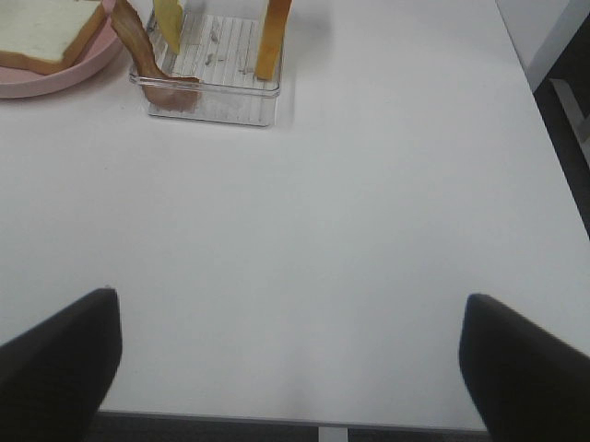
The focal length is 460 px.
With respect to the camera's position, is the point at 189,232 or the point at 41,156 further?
the point at 41,156

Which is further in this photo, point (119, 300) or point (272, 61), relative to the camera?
point (272, 61)

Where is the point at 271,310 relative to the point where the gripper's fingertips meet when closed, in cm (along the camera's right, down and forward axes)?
(-1.8, 4.9, 22.4)

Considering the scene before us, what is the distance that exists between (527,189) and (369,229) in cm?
16.4

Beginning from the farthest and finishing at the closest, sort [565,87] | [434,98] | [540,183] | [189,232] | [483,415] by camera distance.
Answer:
[565,87] → [434,98] → [540,183] → [189,232] → [483,415]

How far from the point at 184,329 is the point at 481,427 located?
214mm

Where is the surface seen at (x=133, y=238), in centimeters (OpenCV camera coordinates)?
(-12.9, 2.7, 36.7)

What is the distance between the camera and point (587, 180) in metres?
1.34

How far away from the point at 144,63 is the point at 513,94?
0.39 metres

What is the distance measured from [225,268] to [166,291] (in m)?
0.05

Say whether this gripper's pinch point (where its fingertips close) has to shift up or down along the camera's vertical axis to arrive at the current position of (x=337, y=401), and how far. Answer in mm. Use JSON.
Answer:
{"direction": "down", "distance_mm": 102}

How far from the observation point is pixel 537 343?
0.09 metres

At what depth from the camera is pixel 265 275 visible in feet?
1.18

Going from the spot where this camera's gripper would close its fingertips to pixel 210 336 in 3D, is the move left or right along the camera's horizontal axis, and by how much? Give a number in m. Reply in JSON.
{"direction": "left", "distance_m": 0.060}

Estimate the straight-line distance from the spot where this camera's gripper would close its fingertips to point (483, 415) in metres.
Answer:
0.05

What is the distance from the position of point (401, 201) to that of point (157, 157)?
0.22 metres

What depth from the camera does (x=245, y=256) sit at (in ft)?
1.21

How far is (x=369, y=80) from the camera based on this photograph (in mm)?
500

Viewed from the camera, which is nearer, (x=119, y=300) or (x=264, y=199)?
(x=119, y=300)

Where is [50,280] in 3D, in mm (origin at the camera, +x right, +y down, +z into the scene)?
(-180, 56, 341)

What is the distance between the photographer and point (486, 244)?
1.300 ft

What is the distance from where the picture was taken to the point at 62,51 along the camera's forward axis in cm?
44.3

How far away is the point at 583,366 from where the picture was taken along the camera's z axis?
85 millimetres

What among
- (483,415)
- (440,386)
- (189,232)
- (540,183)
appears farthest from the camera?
(540,183)

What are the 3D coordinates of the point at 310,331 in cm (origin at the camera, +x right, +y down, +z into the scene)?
(1.1, 9.4, 33.8)

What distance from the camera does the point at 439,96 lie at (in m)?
0.50

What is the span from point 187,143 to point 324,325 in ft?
0.68
